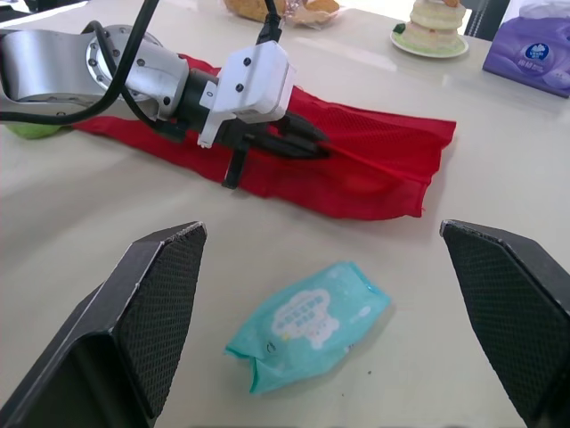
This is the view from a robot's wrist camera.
i need the depth for the spot at (205, 85)
Answer:
I'd say 272 millimetres.
What distance separates the spot at (342, 218) from the camera?
Answer:
287 millimetres.
If you measured straight from the spot at (342, 218) to the spot at (542, 268) with a ruler, what would you get?
Answer:
Straight line: 221 millimetres.
Tell me how far into the scene the spot at (542, 268) sits, measured from the camera.
Answer:
Around 67 millimetres.
